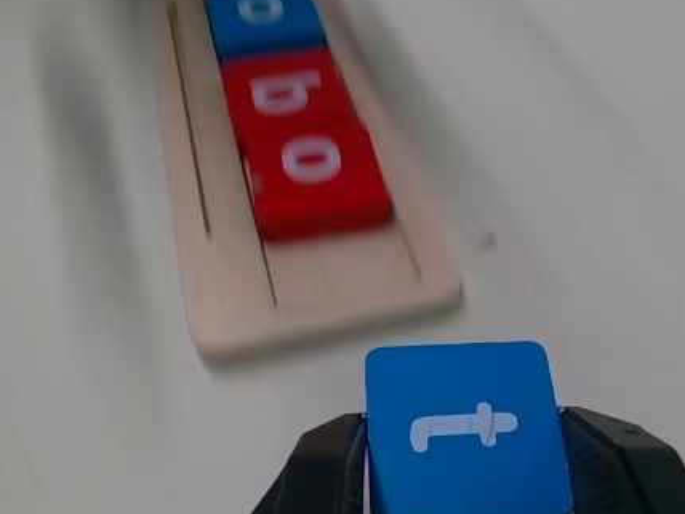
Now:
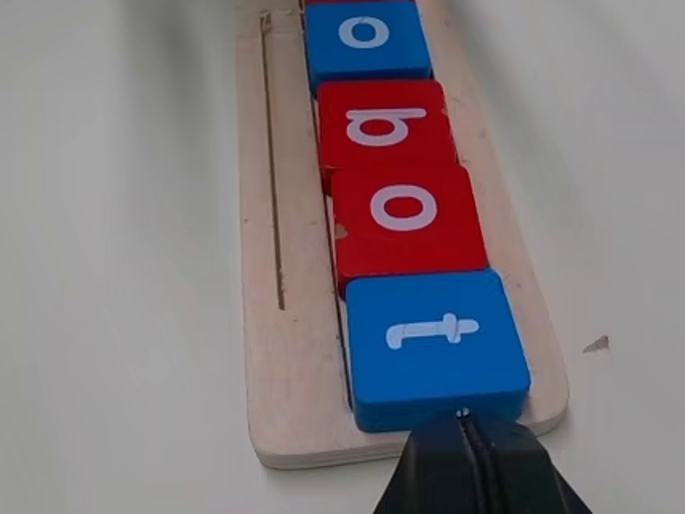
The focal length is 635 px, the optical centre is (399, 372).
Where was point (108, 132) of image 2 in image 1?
[41, 137]
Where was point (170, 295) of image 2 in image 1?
[118, 271]
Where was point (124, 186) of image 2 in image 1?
[63, 182]
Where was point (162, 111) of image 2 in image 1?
[91, 114]
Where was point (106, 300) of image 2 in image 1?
[59, 281]
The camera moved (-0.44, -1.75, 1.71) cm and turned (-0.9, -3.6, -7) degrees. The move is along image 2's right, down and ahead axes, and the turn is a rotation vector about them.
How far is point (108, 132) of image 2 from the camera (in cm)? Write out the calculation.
In image 1: (41, 137)
Lens distortion: small
Without the rotation = (41, 137) rotated by (0.9, 3.6, 7) degrees = (120, 95)
Disparity in y = 95 - 132 = -37 px
Pixels from centre = 95 - 372 = -277 px
Depth = (focal length · move down - pixels from centre · move ahead) / disparity = (635 · (-1.75) - (-277) · 1.71) / (-37) = (-1111.25 - (-473.67)) / (-37) = -637.58 / (-37) = 17.2 cm
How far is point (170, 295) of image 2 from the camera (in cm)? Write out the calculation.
In image 1: (118, 271)
Lens distortion: small
Without the rotation = (118, 271) rotated by (0.9, 3.6, 7) degrees = (178, 233)
Disparity in y = 233 - 295 = -62 px
Pixels from centre = 233 - 372 = -139 px
Depth = (focal length · move down - pixels from centre · move ahead) / disparity = (635 · (-1.75) - (-139) · 1.71) / (-62) = (-1111.25 - (-237.69)) / (-62) = -873.56 / (-62) = 14.1 cm
